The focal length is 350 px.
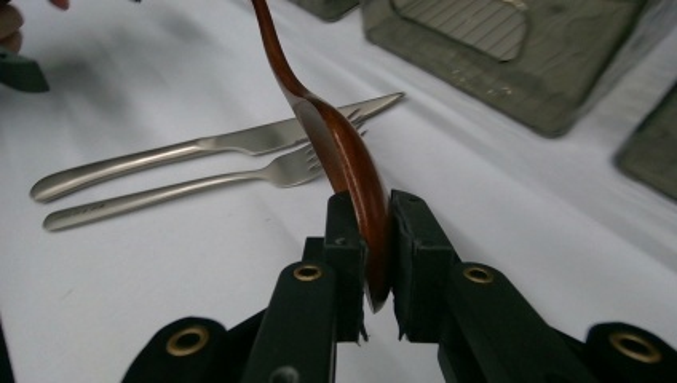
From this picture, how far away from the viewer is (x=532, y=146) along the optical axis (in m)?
0.180

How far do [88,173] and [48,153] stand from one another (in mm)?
54

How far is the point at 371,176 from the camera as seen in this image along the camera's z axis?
8.8 cm

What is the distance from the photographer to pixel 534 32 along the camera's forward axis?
0.151 m

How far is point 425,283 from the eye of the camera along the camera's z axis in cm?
7.2

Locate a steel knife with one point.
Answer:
(216, 150)

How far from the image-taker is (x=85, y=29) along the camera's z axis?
320mm

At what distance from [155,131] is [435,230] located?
0.706 feet

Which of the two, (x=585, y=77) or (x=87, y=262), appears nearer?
(x=585, y=77)

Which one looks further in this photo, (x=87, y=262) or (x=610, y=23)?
(x=87, y=262)

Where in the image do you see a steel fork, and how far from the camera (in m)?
(192, 187), 0.195 m

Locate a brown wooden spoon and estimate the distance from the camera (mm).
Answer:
(344,150), 89 mm

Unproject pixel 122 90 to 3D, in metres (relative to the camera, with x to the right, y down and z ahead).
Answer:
(-0.164, -0.077, 0.262)

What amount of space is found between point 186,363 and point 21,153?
0.907 ft

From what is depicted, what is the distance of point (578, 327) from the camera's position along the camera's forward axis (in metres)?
0.132

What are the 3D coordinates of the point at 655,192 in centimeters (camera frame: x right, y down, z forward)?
(14.4, 0.0, 15.6)

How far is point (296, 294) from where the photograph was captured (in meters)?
0.062

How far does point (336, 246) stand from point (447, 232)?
10.4cm

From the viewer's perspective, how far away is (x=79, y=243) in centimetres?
19.0
